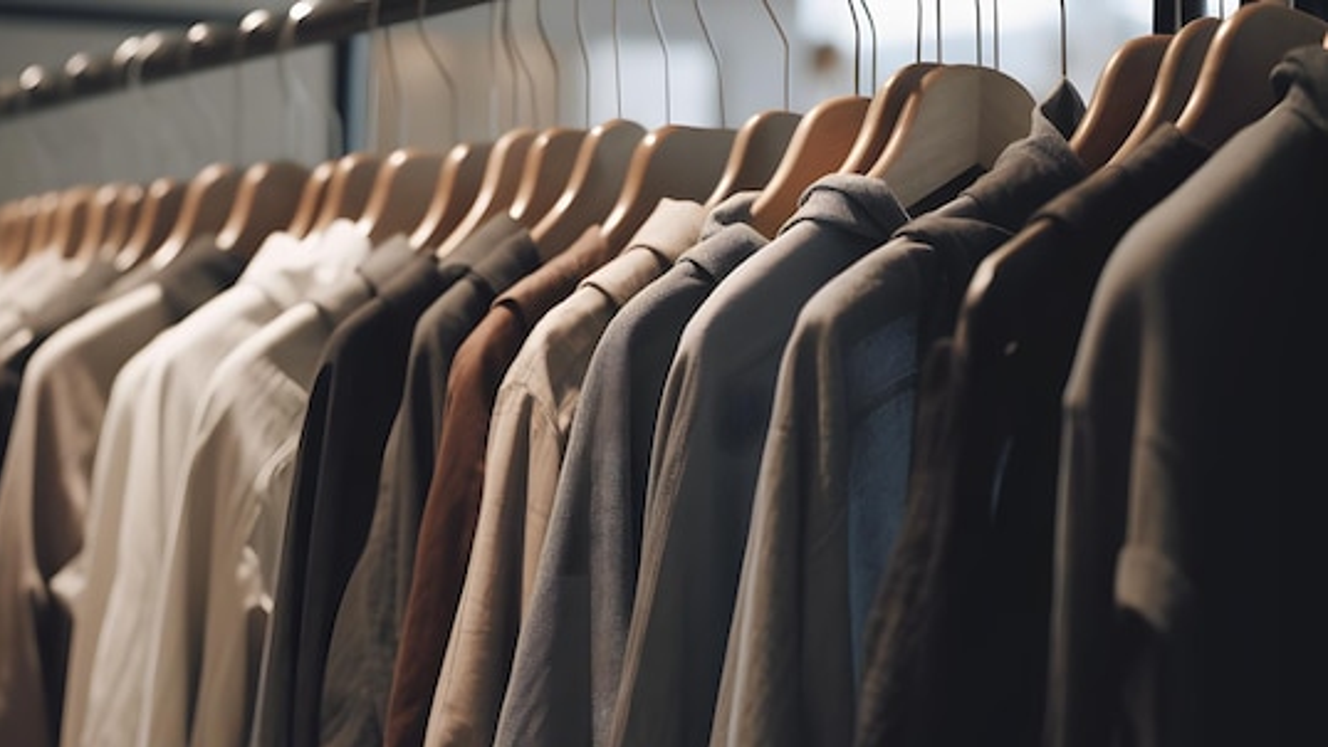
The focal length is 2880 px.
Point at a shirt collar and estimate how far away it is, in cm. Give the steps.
Location: (1020, 179)
Opposite edges: (916, 221), (1069, 144)
Apparent span = sqrt((1069 - 916)^2 + (221 - 144)^2) = 171 px
Physical span: about 10.1 cm
Distance = focal length * physical span / apparent span = 2880 * 10.1 / 171 = 170.1 cm
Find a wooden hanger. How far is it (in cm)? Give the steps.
Location: (953, 129)
Opposite edges: (884, 181), (1015, 80)
Apparent span = sqrt((1015 - 884)^2 + (181 - 80)^2) = 165 px
Physical span: about 10.8 cm
Distance = focal length * physical span / apparent span = 2880 * 10.8 / 165 = 188.5 cm
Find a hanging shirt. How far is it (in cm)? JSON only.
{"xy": [399, 542], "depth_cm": 196.1}
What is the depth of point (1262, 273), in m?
1.520
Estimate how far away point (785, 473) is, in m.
1.617
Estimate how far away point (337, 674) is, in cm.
195.9
